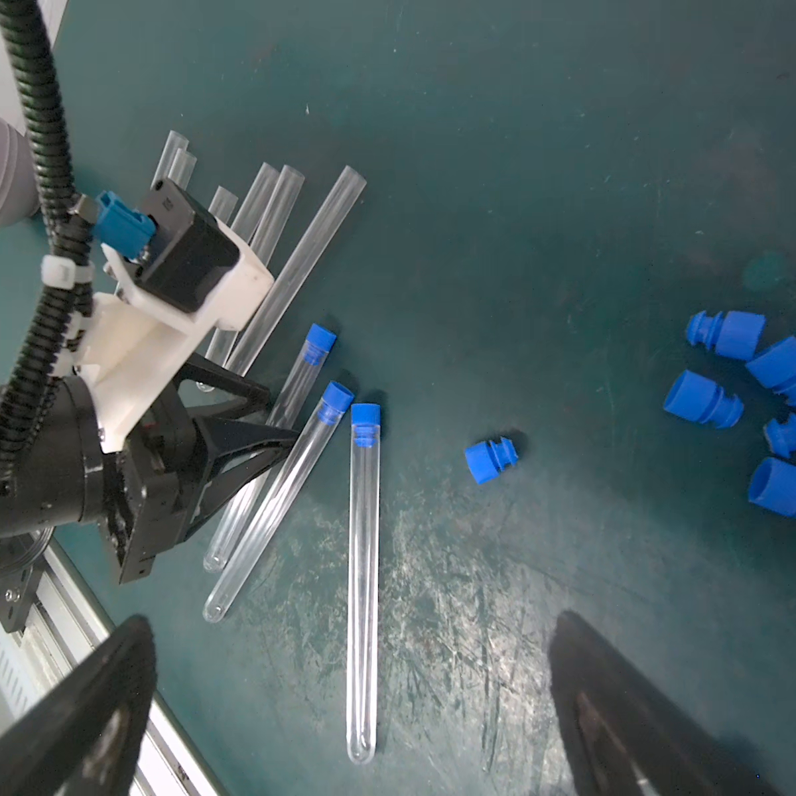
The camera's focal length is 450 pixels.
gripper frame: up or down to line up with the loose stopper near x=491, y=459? To aim directly at the loose stopper near x=491, y=459, the end effector must shift, in its own frame, down.
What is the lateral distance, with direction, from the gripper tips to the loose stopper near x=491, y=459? 6.4 cm right to line up with the loose stopper near x=491, y=459.
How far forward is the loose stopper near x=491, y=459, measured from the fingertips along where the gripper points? 10.5 cm or so.
